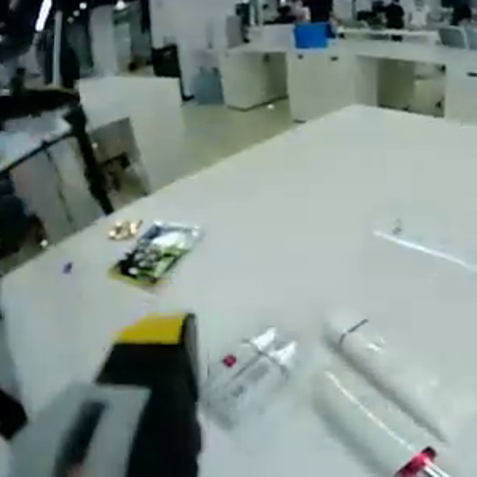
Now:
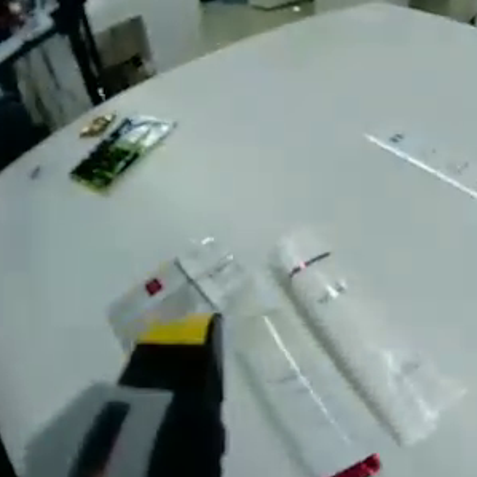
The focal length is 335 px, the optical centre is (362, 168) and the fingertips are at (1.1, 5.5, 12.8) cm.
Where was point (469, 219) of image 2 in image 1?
[466, 283]
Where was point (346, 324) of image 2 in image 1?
[390, 368]
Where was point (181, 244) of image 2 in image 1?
[242, 326]
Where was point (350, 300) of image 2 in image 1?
[390, 351]
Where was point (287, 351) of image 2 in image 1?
[347, 392]
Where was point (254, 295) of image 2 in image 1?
[315, 358]
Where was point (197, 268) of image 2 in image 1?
[264, 344]
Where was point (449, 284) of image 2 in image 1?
[460, 331]
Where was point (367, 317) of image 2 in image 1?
[403, 361]
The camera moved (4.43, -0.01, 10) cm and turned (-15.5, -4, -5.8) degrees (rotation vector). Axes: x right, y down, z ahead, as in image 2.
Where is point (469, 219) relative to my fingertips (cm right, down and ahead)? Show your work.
Match in image 1: (466, 283)
Lens distortion: too large to triangulate
Depth by eye ≈ 31.9 cm
Right of the camera ≈ 10.7 cm
Down from the camera ≈ 5.1 cm
Offset = (right, down, depth) − fingertips = (10.7, 5.1, 31.9) − (1.1, 5.5, 12.8) = (9.6, -0.4, 19.1) cm
Between the fingers? no
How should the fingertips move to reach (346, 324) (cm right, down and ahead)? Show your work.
Match in image 1: (390, 368)
Lens distortion: too large to triangulate
Depth by eye ≈ 22.9 cm
Right of the camera ≈ -1.2 cm
Down from the camera ≈ 11.6 cm
Offset = (right, down, depth) − fingertips = (-1.2, 11.6, 22.9) − (1.1, 5.5, 12.8) = (-2.3, 6.1, 10.1) cm
Between the fingers? no
